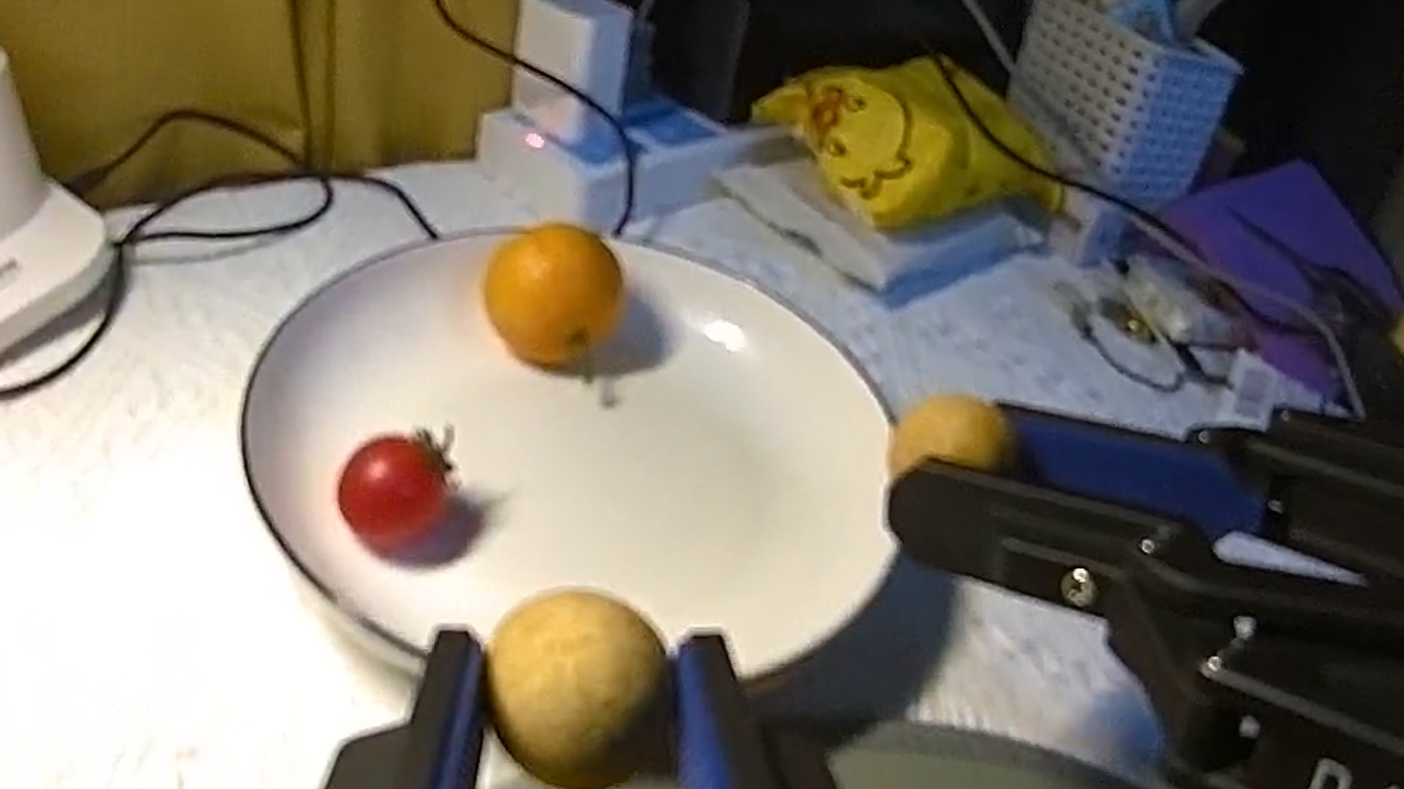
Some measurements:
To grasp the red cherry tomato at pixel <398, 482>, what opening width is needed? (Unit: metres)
Approx. 0.027 metres
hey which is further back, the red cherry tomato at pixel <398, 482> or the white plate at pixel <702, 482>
The white plate
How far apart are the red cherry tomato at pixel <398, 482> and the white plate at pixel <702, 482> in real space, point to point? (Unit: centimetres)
Approx. 9.2 centimetres
